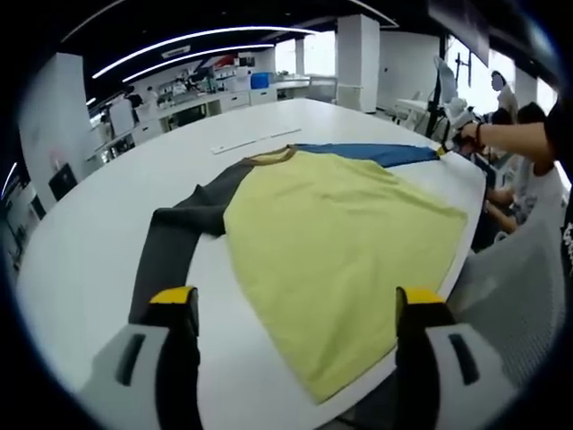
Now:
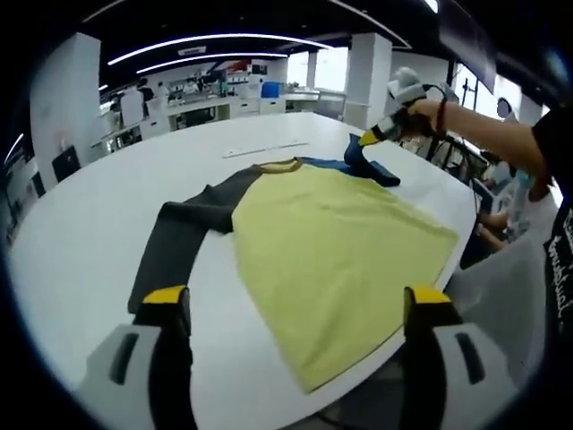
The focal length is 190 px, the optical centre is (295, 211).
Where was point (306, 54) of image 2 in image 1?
[293, 41]
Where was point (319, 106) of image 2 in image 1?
[310, 91]
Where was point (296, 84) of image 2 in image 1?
[286, 72]
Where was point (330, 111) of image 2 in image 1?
[323, 96]
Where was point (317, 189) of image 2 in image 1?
[313, 176]
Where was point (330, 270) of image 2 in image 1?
[334, 266]
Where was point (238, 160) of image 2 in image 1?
[229, 155]
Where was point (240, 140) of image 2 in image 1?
[230, 134]
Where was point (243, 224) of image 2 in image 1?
[237, 223]
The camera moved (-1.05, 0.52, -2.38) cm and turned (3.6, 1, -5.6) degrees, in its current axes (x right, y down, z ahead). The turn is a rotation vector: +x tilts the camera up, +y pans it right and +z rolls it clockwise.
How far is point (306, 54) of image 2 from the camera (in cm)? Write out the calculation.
Same point in image 1: (293, 41)
Lens distortion: too large to triangulate
Depth: about 495.0 cm
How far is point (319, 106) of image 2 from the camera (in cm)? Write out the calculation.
Same point in image 1: (310, 91)
Lens distortion: too large to triangulate
Depth: about 251.4 cm
